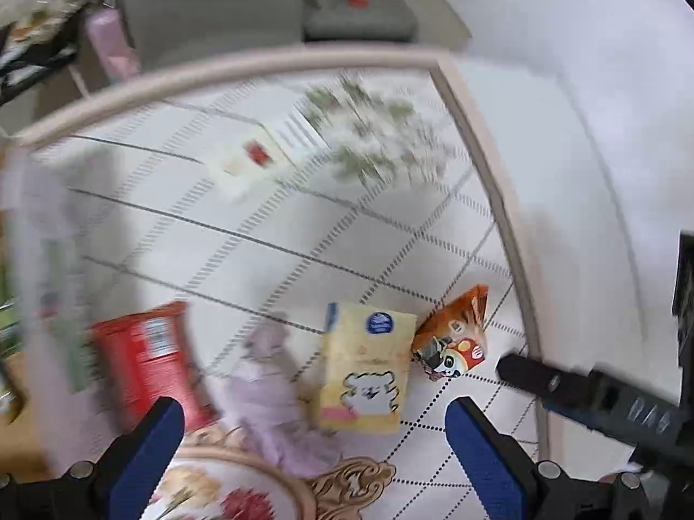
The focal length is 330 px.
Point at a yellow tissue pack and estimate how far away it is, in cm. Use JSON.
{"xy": [365, 342], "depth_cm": 24.5}
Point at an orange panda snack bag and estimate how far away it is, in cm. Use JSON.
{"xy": [450, 339], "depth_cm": 25.4}
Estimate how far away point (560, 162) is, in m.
0.36
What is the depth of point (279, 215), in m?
0.28
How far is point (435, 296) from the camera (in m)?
0.30
